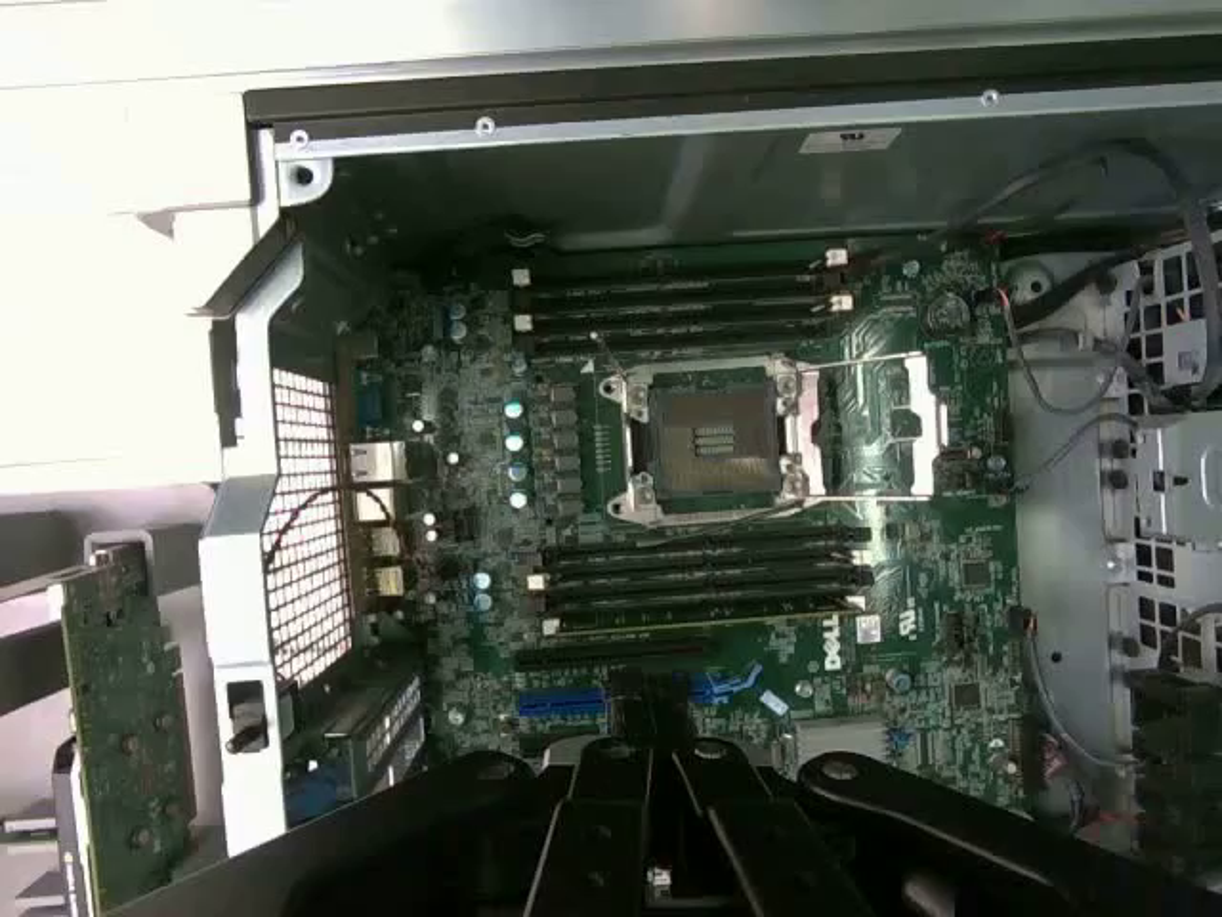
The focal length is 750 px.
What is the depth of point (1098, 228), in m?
0.362
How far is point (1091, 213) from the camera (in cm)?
33.5
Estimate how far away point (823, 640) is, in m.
0.357
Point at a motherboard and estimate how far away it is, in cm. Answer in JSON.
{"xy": [715, 467], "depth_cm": 35.2}
